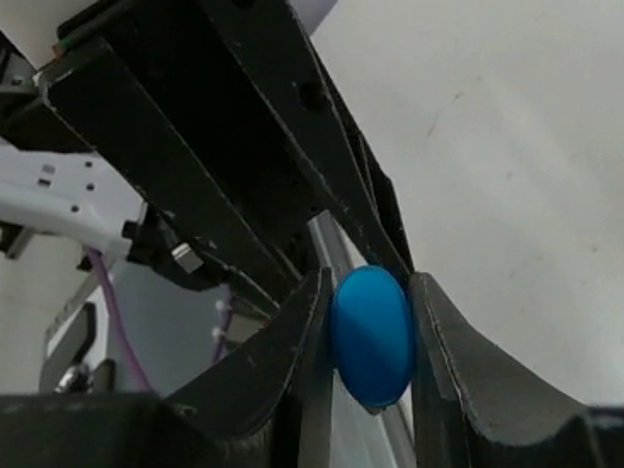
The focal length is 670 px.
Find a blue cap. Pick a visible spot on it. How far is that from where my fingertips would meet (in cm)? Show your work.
Where the fingertips would meet: at (372, 252), depth ≈ 14.9 cm
Blue cap: at (371, 322), depth ≈ 12.1 cm
Forward = object depth - fingertip depth = 12.1 - 14.9 = -2.8 cm
Right of the fingertips ≈ 0.0 cm
Down from the fingertips ≈ 0.9 cm
Total distance = √(forward² + right² + down²) = √((-2.8)² + 0.0² + 0.9²) = 2.9 cm
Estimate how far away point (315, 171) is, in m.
0.18
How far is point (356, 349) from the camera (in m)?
0.12
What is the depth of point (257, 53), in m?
0.18
